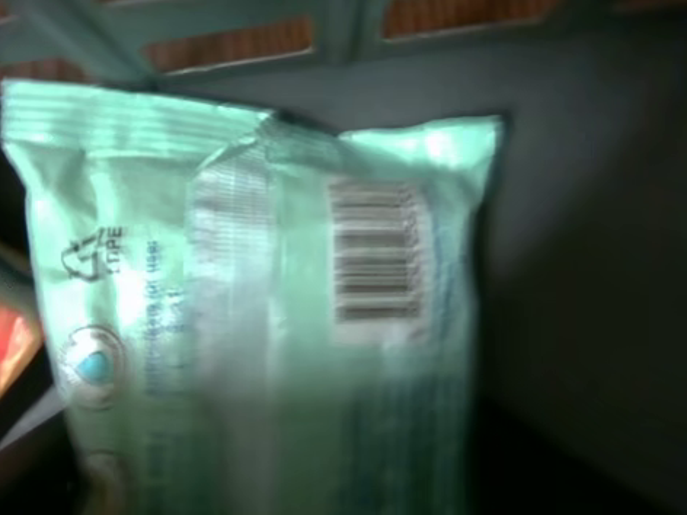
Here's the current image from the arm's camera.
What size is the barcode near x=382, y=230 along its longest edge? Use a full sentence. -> The span of the barcode near x=382, y=230 along its longest direction is 2.2cm.
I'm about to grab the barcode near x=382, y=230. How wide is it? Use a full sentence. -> The estimated width of the barcode near x=382, y=230 is 1.5cm.
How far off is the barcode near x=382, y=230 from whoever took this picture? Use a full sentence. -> The depth of the barcode near x=382, y=230 is 7.2cm.
